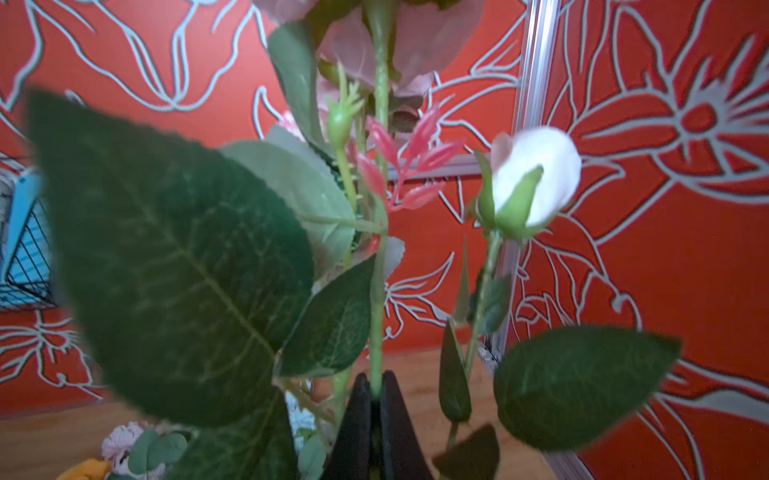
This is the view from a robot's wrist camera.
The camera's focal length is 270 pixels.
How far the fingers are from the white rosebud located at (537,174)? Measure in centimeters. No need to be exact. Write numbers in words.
twelve centimetres
